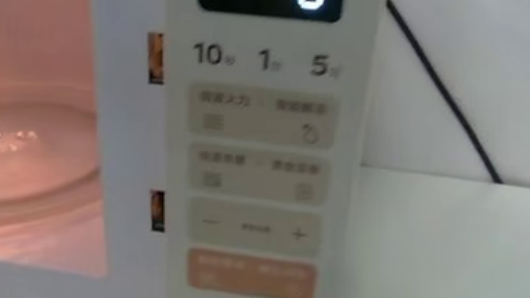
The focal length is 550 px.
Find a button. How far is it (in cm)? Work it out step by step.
Location: (217, 222)
Endpoints: (190, 219), (320, 237)
Size in pixels = √((320 - 190)² + (237 - 219)²) = 131 px
True size ≈ 5.8 cm
Distance = focal length · true size / size in pixels = 550 · 5.8 / 131 = 24.4 cm
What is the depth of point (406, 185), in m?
0.53
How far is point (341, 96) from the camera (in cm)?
21.1
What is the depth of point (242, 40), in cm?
20.8
